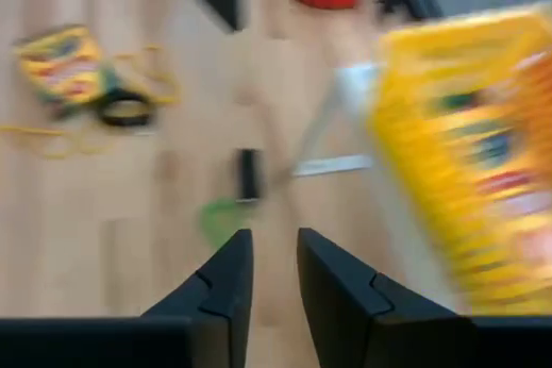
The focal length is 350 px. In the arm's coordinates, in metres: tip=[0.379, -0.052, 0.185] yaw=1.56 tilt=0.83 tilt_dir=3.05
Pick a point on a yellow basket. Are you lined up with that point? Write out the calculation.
Yellow basket: pixel (500, 52)
Where the gripper would land if it went straight down: (239, 318)
Error right in the picture ≈ 0.132 m
Error up in the picture ≈ 0.124 m
Picture right, in the arm's axes = (cos(yaw), sin(yaw)) = (cos(1.56), sin(1.56)) = (0.011, 1.000)
Picture up, in the arm's axes = (-sin(yaw), cos(yaw)) = (-1.000, 0.011)
Move = error right × picture right + error up × picture up = 0.132 × (0.011, 1.000) + 0.124 × (-1.000, 0.011) = (-0.123, 0.133) m
Goal = tip + move = (0.379, -0.052) + (-0.123, 0.133) = (0.256, 0.081) m
Distance to move = √((-0.123)² + 0.133²) = 0.181 m
Lined up (within 0.02 m)? 0.181 ≥ 0.02, so no
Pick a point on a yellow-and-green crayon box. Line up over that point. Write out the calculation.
Yellow-and-green crayon box: pixel (70, 73)
Where the gripper would land if it went straight down: (239, 318)
Error right in the picture ≈ -0.174 m
Error up in the picture ≈ 0.223 m
Picture right, in the arm's axes = (cos(yaw), sin(yaw)) = (cos(1.56), sin(1.56)) = (0.011, 1.000)
Picture up, in the arm's axes = (-sin(yaw), cos(yaw)) = (-1.000, 0.011)
Move = error right × picture right + error up × picture up = -0.174 × (0.011, 1.000) + 0.223 × (-1.000, 0.011) = (-0.225, -0.172) m
Goal = tip + move = (0.379, -0.052) + (-0.225, -0.172) = (0.154, -0.224) m
Distance to move = √((-0.225)² + (-0.172)²) = 0.283 m
Lined up before the move (within 0.02 m)? 0.283 ≥ 0.02, so no
